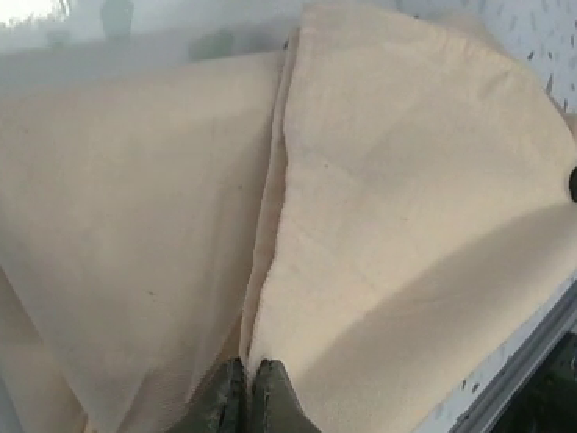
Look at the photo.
(1) For my depth test, please say which of the spot at pixel (71, 361) and the spot at pixel (538, 46) is the farther object.
Solution: the spot at pixel (538, 46)
(2) Between the spot at pixel (301, 88) and the spot at pixel (66, 425), which is nearer the lens?
Solution: The spot at pixel (66, 425), it seems.
(3) How far into the scene is the spot at pixel (8, 28), counting from the camera?
Solution: It's about 20.8 cm away.
(4) What's the camera's distance to the spot at pixel (160, 322)?
Solution: It's roughly 17.4 cm from the lens.
(5) How far into the scene is the spot at pixel (474, 119), counting from the camera?
Solution: 26.7 cm from the camera.
